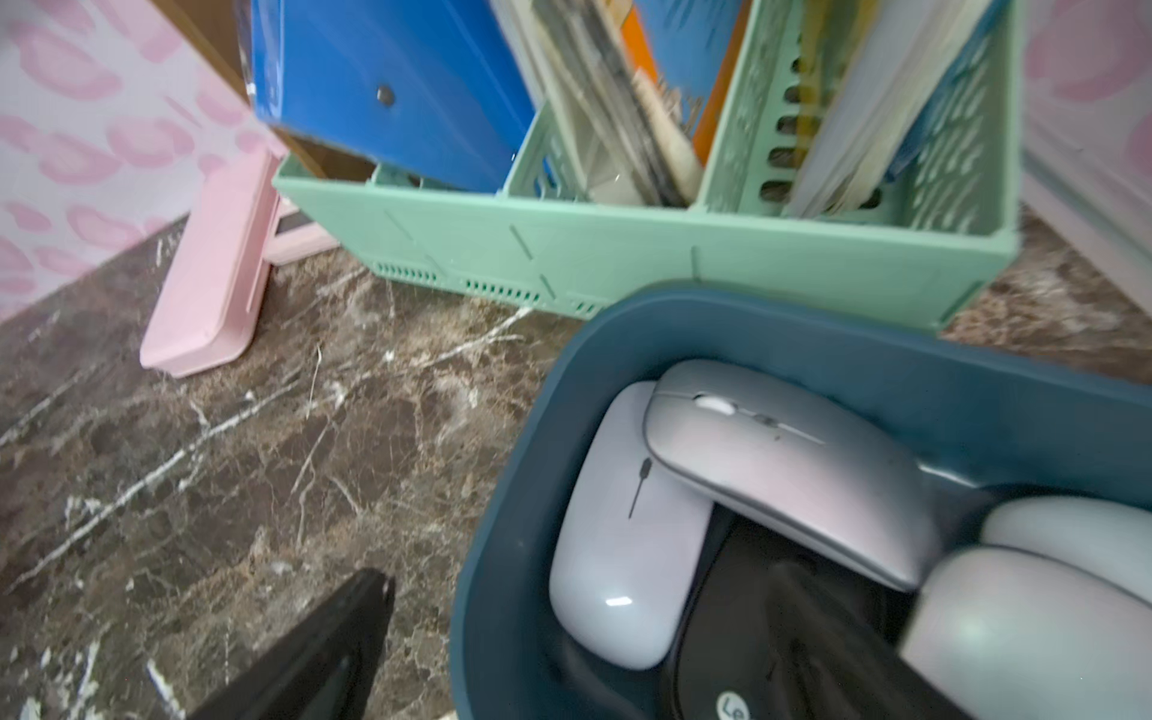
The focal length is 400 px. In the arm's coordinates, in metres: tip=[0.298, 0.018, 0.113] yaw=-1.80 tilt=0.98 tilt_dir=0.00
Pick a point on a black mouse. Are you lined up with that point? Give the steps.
Black mouse: at (734, 629)
Going straight down, the gripper lands at: (634, 590)
Gap right in the picture: about 0.036 m
Gap up in the picture: about -0.012 m
Picture right, in the arm's axes = (cos(yaw), sin(yaw)) = (cos(-1.80), sin(-1.80)) = (-0.227, -0.974)
Picture up, in the arm's axes = (-sin(yaw), cos(yaw)) = (0.974, -0.227)
Move = gap right * picture right + gap up * picture up = 0.036 * (-0.227, -0.974) + (-0.012) * (0.974, -0.227) = (-0.020, -0.032) m
Goal = tip + move = (0.298, 0.018) + (-0.020, -0.032) = (0.278, -0.014) m
Length of the move = sqrt((-0.020)^2 + (-0.032)^2) = 0.038 m
Lined up (within 0.02 m)? 0.038 >= 0.02, so no
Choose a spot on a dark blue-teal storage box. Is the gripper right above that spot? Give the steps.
Dark blue-teal storage box: at (517, 499)
Going straight down, the gripper lands at: (634, 590)
Gap right in the picture: about -0.037 m
Gap up in the picture: about 0.028 m
Picture right, in the arm's axes = (cos(yaw), sin(yaw)) = (cos(-1.80), sin(-1.80)) = (-0.227, -0.974)
Picture up, in the arm's axes = (-sin(yaw), cos(yaw)) = (0.974, -0.227)
Move = gap right * picture right + gap up * picture up = -0.037 * (-0.227, -0.974) + 0.028 * (0.974, -0.227) = (0.036, 0.030) m
Goal = tip + move = (0.298, 0.018) + (0.036, 0.030) = (0.334, 0.048) m
Length of the move = sqrt(0.036^2 + 0.030^2) = 0.047 m
Lined up (within 0.02 m)? 0.047 >= 0.02, so no
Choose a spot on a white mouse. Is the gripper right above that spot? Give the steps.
White mouse: at (623, 528)
Going straight down, the gripper lands at: (634, 590)
Gap right in the picture: about -0.003 m
Gap up in the picture: about 0.021 m
Picture right, in the arm's axes = (cos(yaw), sin(yaw)) = (cos(-1.80), sin(-1.80)) = (-0.227, -0.974)
Picture up, in the arm's axes = (-sin(yaw), cos(yaw)) = (0.974, -0.227)
Move = gap right * picture right + gap up * picture up = -0.003 * (-0.227, -0.974) + 0.021 * (0.974, -0.227) = (0.021, -0.002) m
Goal = tip + move = (0.298, 0.018) + (0.021, -0.002) = (0.319, 0.016) m
Length of the move = sqrt(0.021^2 + (-0.002)^2) = 0.021 m
Lined up (within 0.02 m)? 0.021 >= 0.02, so no
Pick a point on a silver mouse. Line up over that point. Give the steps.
Silver mouse: at (785, 460)
Going straight down, the gripper lands at: (634, 590)
Gap right in the picture: about 0.061 m
Gap up in the picture: about 0.039 m
Picture right, in the arm's axes = (cos(yaw), sin(yaw)) = (cos(-1.80), sin(-1.80)) = (-0.227, -0.974)
Picture up, in the arm's axes = (-sin(yaw), cos(yaw)) = (0.974, -0.227)
Move = gap right * picture right + gap up * picture up = 0.061 * (-0.227, -0.974) + 0.039 * (0.974, -0.227) = (0.024, -0.068) m
Goal = tip + move = (0.298, 0.018) + (0.024, -0.068) = (0.322, -0.050) m
Length of the move = sqrt(0.024^2 + (-0.068)^2) = 0.072 m
Already lined up (within 0.02 m)? 0.072 >= 0.02, so no
